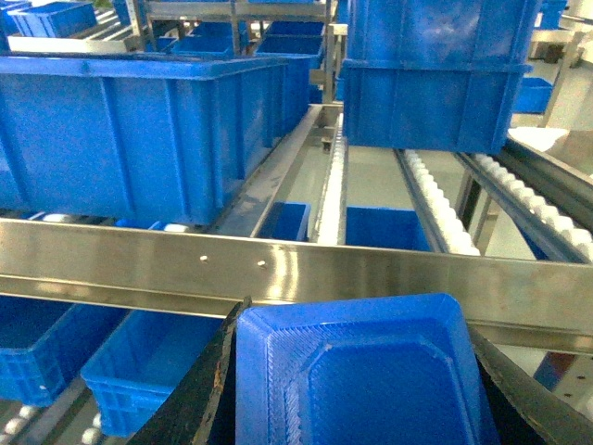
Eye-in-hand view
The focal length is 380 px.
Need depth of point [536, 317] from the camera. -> about 35.1 centimeters
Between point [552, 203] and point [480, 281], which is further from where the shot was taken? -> point [552, 203]
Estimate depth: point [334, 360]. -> about 6.5 centimeters
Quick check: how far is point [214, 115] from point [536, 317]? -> about 37.5 centimeters
